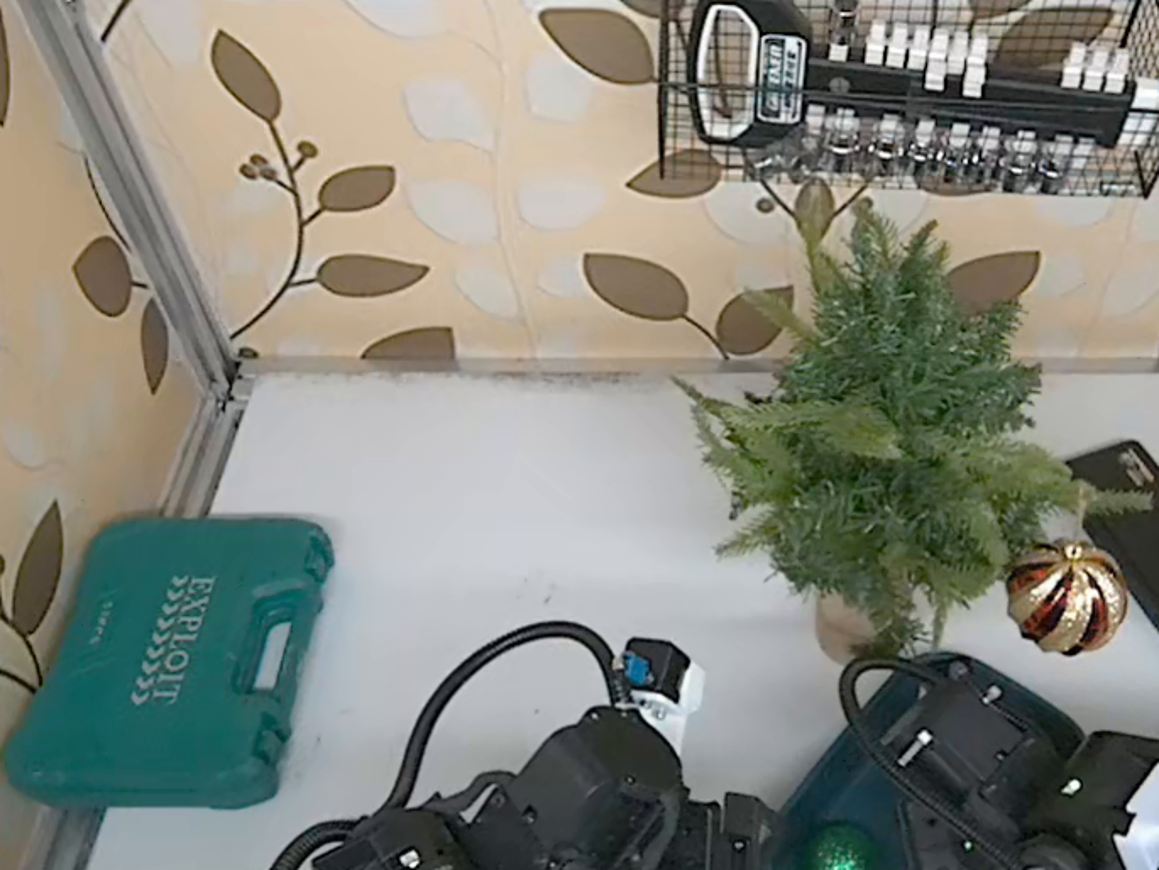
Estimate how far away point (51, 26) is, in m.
0.958
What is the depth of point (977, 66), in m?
0.838
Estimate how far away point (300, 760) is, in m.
0.976
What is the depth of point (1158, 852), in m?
0.582
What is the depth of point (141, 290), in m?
1.148
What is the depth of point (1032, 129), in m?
0.878
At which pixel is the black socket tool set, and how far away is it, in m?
(770, 68), 0.860 m
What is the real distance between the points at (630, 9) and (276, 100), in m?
0.316
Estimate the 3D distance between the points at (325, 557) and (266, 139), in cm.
36.5
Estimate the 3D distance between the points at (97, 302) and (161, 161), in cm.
13.6
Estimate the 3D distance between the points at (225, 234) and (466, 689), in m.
0.653
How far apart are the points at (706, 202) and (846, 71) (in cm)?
28.5
